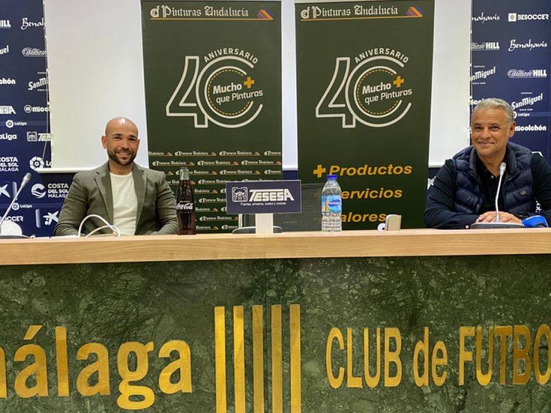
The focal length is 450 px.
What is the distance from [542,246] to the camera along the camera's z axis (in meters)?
1.30

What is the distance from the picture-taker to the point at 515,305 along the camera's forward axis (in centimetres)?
131

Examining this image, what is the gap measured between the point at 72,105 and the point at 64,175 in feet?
1.85

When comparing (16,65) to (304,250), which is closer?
(304,250)

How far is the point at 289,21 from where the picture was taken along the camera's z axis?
359 centimetres

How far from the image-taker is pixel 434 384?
1.31 meters

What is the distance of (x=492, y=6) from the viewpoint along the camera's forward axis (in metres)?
3.72

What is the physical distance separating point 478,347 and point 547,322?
0.69 ft

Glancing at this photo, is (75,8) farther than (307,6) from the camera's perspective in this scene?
Yes

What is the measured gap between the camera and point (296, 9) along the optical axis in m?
2.64

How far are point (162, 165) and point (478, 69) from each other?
267cm

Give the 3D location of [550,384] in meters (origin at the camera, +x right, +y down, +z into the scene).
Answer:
(0.79, 0.52, 1.32)

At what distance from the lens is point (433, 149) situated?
12.2 feet

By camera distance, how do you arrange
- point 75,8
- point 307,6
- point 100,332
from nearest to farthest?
point 100,332, point 307,6, point 75,8

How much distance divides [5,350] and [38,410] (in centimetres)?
19

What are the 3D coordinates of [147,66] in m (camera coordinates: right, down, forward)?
(-0.77, -0.84, 2.73)

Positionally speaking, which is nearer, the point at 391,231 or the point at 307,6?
the point at 391,231

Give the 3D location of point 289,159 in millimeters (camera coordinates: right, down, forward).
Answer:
(113, -381, 3689)

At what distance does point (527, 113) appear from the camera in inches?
150

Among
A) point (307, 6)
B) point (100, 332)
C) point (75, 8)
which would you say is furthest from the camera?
point (75, 8)

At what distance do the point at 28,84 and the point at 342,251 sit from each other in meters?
3.38

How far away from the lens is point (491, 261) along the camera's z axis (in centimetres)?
131

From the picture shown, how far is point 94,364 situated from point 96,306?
163 millimetres
